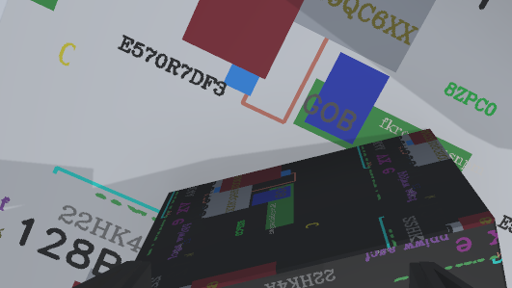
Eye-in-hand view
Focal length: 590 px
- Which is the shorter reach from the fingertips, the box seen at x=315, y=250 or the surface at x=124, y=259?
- Should be the box seen at x=315, y=250.
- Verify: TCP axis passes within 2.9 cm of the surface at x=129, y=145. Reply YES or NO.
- NO
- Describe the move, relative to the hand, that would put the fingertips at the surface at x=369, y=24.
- It needs 2.7 cm right, 6.0 cm up and 9.1 cm forward.
